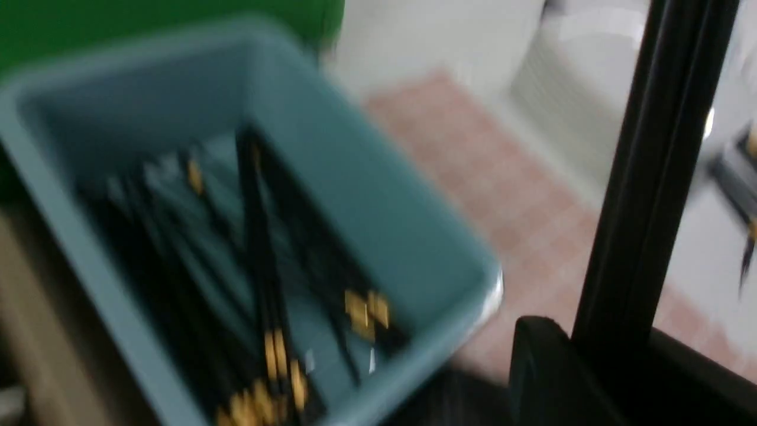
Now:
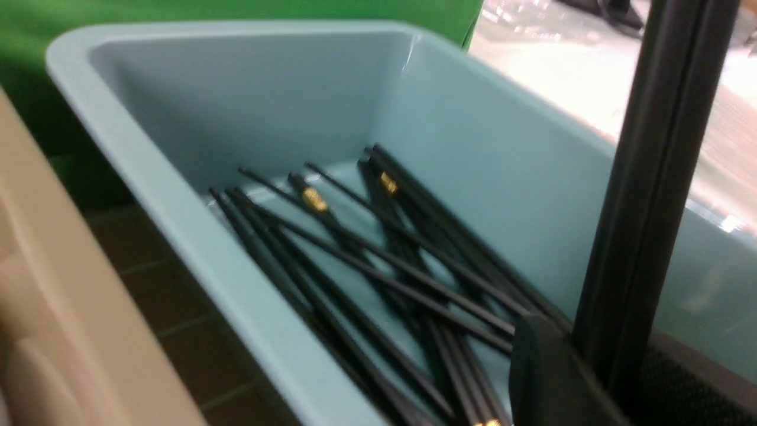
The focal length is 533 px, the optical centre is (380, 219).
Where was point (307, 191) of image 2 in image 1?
[190, 162]
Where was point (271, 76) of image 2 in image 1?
[150, 86]
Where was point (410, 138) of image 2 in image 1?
[272, 117]
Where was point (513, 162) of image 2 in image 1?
[333, 141]
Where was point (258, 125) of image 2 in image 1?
[147, 118]
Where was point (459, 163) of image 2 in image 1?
[303, 138]
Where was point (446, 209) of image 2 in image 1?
[294, 172]
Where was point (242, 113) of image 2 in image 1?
[132, 113]
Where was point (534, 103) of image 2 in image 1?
[342, 102]
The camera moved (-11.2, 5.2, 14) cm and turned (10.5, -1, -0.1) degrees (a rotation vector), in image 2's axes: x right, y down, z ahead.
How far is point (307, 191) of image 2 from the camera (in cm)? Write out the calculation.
Match in image 1: (190, 162)
Lens distortion: small
Corrected for the turn = (190, 162) rotated by (-10.5, 1, 0.1) degrees = (201, 260)
Shift in x = 201 − 307 = -106 px
Pixels from centre = 201 − 380 = -179 px
Depth = (focal length × move right − pixels from centre × move ahead) ÷ shift = (533 × (-11.2) − (-179) × 14) ÷ (-106) = (-5969.6 − (-2506)) ÷ (-106) = -3463.6 ÷ (-106) = 32.7 cm
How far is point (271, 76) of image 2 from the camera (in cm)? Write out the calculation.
Match in image 1: (150, 86)
Lens distortion: small
Corrected for the turn = (150, 86) rotated by (-10.5, 1, 0.1) degrees = (167, 187)
Shift in y = 187 − 76 = 111 px
Pixels from centre = 187 − 219 = -32 px
Depth = (focal length × move down − pixels from centre × move ahead) ÷ shift = (533 × 5.2 − (-32) × 14) ÷ 111 = (2771.6 − (-448)) ÷ 111 = 3219.6 ÷ 111 = 29.0 cm
